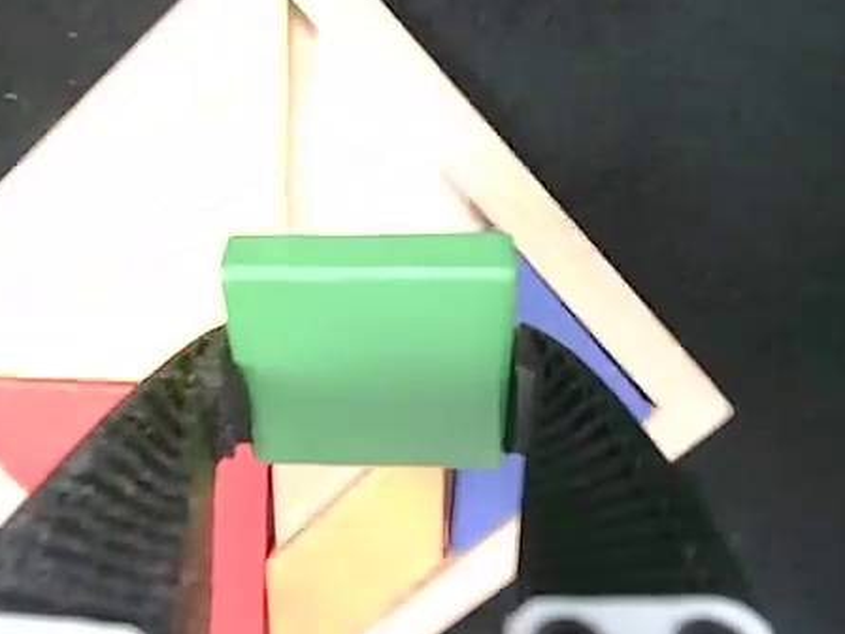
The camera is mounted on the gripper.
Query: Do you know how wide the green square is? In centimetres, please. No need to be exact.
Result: 4 cm, roughly.
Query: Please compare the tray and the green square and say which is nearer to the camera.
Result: Going with the green square.
